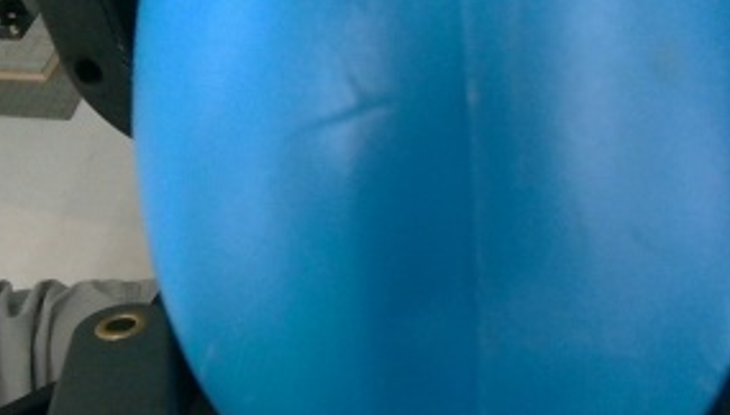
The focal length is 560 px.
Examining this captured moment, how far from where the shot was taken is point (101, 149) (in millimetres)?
1218

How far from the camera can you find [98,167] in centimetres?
119.0

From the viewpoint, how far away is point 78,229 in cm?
110.5

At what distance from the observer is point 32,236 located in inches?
43.37

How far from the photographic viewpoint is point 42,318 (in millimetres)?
397

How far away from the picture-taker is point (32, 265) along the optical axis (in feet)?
3.504

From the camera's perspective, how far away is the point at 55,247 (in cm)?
108.6

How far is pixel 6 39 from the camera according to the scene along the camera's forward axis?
1.401 metres

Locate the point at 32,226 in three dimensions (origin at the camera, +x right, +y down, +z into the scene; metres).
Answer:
(-0.677, 0.039, 1.117)

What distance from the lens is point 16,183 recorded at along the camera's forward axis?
3.865 ft
